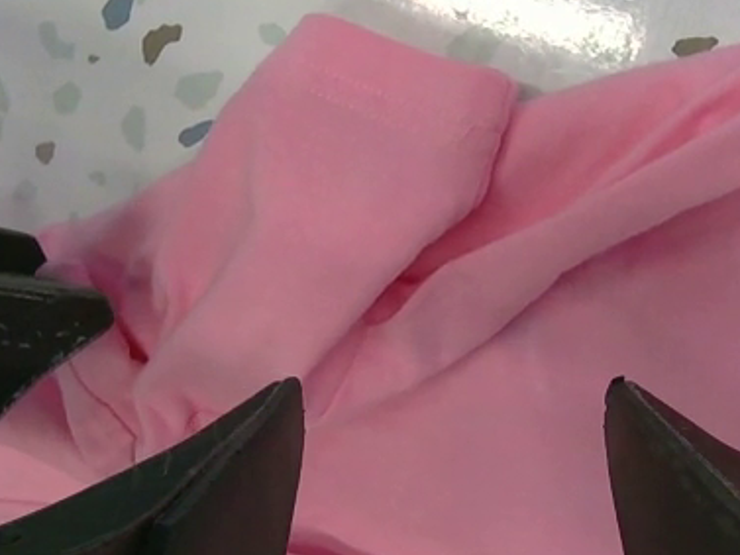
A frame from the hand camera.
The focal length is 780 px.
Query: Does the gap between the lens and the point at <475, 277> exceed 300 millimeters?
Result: no
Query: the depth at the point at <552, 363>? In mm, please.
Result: 216
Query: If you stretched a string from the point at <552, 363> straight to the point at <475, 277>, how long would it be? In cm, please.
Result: 3.7
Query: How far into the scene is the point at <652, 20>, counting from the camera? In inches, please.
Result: 7.6
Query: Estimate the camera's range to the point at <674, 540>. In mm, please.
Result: 98
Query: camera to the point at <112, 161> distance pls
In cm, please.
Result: 29.2
